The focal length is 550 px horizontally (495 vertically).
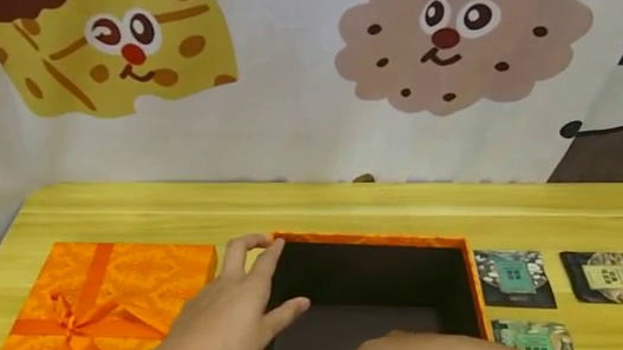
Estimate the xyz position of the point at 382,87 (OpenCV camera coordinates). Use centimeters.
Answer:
(8.4, -11.4, 66.1)

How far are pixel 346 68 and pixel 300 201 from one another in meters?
0.229

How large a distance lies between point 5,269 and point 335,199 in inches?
16.85

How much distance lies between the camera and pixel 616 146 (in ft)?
2.468

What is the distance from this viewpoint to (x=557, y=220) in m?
0.746

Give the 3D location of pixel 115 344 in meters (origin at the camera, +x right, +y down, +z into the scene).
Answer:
(-0.194, 0.185, 0.535)

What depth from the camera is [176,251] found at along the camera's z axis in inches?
25.23

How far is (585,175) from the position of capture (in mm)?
793

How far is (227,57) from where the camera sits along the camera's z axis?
24.28 inches

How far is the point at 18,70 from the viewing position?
2.033 feet

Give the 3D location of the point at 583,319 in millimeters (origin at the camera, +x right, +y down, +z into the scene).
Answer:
(303, 179, 614)

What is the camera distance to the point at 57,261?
2.041 feet

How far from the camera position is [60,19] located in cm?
56.4

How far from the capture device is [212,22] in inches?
22.89
